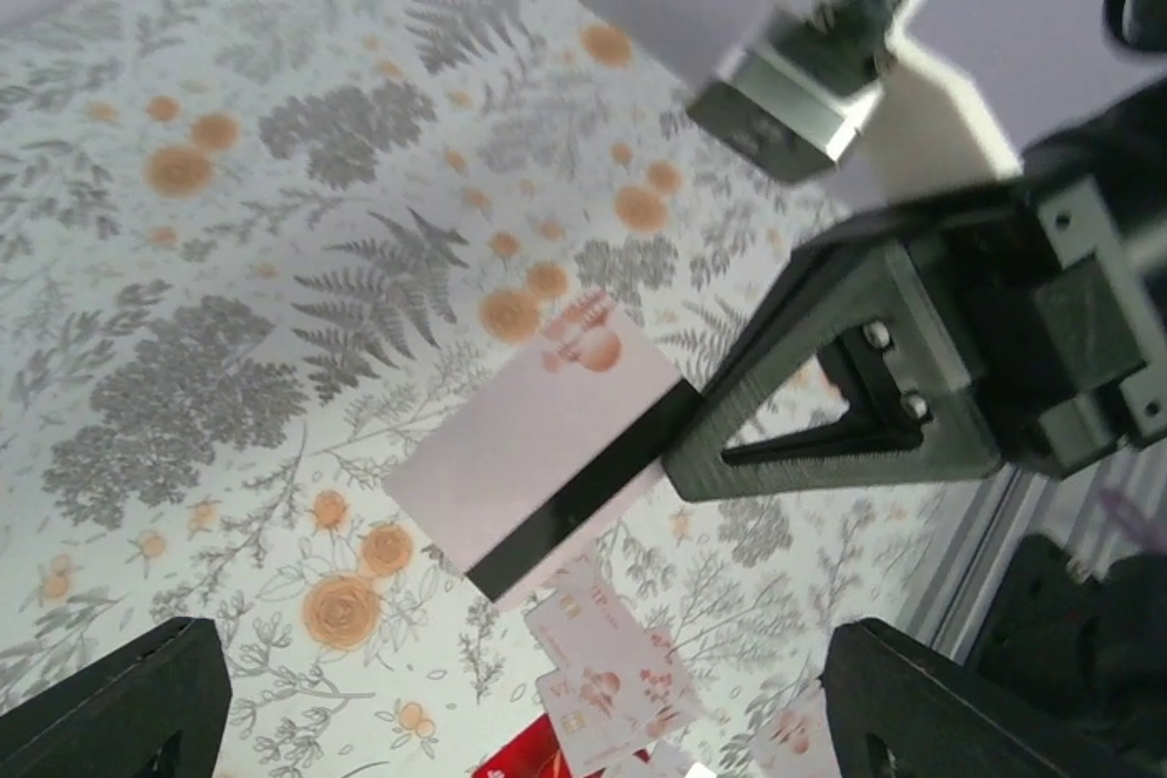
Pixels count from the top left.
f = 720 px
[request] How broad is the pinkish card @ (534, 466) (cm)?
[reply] Around 5.2 centimeters, I'd say.
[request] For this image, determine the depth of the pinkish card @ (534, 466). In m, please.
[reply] About 0.200 meters from the camera.
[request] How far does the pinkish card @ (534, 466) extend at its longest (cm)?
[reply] 8.1 centimeters or so.
